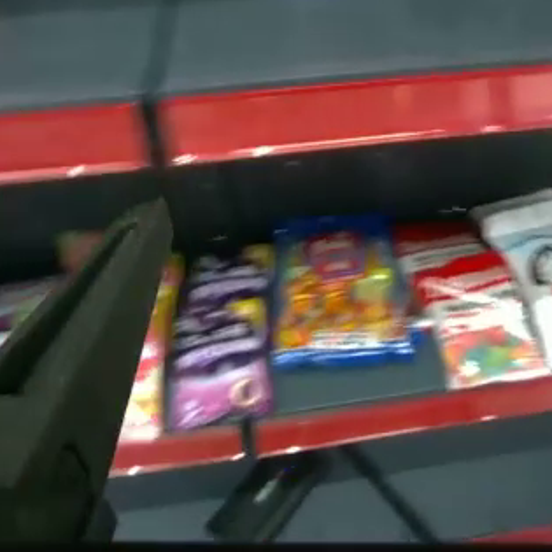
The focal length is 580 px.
width of the packets (mm)? 172 mm
Depth estimate for the packets, please. Answer in mm. 702 mm
